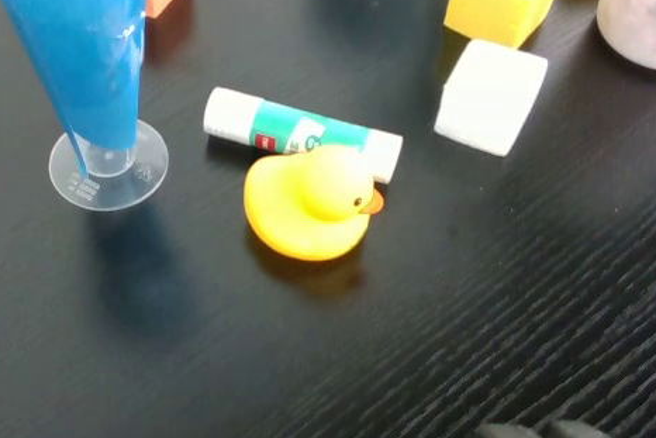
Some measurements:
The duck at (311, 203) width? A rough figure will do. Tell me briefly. Width-wise, the duck at (311, 203) comes in at 53 mm.
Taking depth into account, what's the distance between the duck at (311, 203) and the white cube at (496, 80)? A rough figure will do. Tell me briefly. The duck at (311, 203) and the white cube at (496, 80) are 101 mm apart.
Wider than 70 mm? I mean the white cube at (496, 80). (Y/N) N
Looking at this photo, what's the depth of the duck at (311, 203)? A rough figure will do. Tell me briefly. Relative to the camera, the duck at (311, 203) sits at a depth of 325 mm.
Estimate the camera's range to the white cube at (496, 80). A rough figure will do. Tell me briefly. The white cube at (496, 80) appears at a camera distance of 357 mm.
